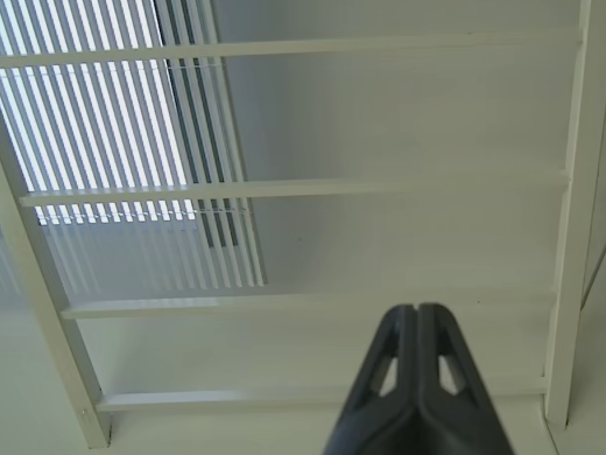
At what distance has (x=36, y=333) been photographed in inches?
51.79

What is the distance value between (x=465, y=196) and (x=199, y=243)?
20.83 inches

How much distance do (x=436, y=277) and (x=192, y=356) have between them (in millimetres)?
523

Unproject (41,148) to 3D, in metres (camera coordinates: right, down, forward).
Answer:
(-0.423, -0.127, 1.034)

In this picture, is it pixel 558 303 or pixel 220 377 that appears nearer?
pixel 558 303

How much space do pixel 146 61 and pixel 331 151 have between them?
0.349m

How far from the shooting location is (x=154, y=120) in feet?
3.239

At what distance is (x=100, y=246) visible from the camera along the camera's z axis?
120.0 cm

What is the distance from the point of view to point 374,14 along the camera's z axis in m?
0.988

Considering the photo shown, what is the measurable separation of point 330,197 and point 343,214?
0.137 feet

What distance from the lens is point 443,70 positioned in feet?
3.322

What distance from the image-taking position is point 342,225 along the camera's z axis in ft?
3.772

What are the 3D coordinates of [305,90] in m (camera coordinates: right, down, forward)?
(0.012, -0.244, 1.058)

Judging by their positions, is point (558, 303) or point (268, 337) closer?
point (558, 303)

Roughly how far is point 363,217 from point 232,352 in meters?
0.382

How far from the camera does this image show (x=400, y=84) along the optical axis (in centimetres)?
103.3

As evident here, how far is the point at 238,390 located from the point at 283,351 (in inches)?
4.56

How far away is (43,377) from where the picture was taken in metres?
1.273

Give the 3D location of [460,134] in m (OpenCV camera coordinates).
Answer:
(0.299, -0.175, 1.052)

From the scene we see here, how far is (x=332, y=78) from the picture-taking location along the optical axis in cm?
104.4
